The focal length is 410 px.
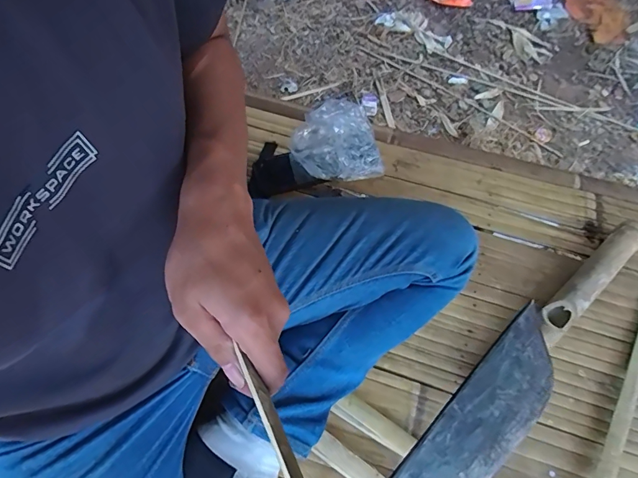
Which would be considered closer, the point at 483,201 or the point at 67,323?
the point at 67,323

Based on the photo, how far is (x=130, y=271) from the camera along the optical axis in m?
0.295

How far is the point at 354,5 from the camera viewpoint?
2016 millimetres

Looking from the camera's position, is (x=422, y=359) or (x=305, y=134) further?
(x=305, y=134)

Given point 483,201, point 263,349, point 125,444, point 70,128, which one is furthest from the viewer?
point 483,201

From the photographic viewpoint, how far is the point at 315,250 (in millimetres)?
525

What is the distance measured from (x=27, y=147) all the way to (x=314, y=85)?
1.721m

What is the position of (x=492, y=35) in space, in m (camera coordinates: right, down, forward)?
(0.810, -0.954, 1.955)

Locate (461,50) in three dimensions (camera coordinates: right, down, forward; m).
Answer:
(0.646, -0.859, 1.894)

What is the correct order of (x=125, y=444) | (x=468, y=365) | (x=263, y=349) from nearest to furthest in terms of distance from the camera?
(x=263, y=349) < (x=125, y=444) < (x=468, y=365)

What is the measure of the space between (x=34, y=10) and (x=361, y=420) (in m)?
0.551

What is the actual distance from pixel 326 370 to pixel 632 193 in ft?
2.209

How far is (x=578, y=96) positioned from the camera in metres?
1.846

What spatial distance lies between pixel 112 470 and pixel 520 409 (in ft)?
1.283

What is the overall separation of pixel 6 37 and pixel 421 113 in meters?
1.714

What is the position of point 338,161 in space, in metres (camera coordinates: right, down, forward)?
(0.036, -0.141, 0.747)

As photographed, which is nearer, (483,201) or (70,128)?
(70,128)

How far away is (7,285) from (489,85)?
1.933 meters

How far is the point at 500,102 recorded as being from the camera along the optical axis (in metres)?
1.754

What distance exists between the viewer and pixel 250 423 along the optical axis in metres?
0.485

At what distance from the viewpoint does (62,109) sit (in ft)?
0.664

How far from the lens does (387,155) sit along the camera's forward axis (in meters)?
0.793

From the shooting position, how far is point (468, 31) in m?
1.953
